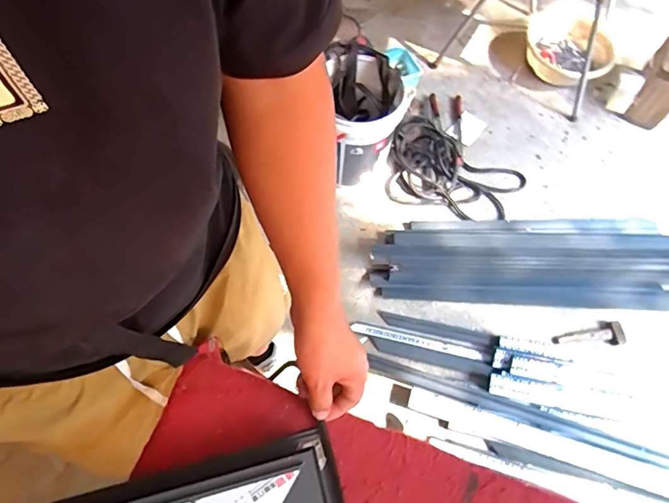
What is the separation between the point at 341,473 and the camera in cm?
52.6

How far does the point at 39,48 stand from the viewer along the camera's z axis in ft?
0.661

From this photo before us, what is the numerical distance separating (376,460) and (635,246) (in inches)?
57.48

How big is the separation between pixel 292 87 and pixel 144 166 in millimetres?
146

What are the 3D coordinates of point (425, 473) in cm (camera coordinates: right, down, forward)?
(10.5, 25.8, 52.9)

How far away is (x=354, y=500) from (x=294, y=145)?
0.394m

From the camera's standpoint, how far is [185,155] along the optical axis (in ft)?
0.929

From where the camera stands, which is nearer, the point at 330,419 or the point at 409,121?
the point at 330,419

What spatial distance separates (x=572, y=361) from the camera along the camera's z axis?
56.39 inches

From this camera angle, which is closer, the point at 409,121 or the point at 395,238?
the point at 395,238

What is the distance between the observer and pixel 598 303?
5.105 feet

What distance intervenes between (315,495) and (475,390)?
1025 mm

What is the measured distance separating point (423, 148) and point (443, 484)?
142.6 centimetres

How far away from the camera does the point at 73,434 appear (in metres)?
0.552

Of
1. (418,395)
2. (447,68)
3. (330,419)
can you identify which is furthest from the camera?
(447,68)

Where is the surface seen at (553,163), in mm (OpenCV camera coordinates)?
(882, -355, 1837)

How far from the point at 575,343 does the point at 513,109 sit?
1022 mm

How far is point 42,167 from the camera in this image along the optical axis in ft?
0.787

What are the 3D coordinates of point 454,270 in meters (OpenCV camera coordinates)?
(0.398, 0.064, 1.517)

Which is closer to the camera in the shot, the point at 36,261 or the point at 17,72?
the point at 17,72

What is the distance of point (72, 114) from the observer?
0.229m

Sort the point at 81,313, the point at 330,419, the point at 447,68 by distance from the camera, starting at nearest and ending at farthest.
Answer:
the point at 81,313 < the point at 330,419 < the point at 447,68

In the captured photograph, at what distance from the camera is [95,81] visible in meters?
0.223
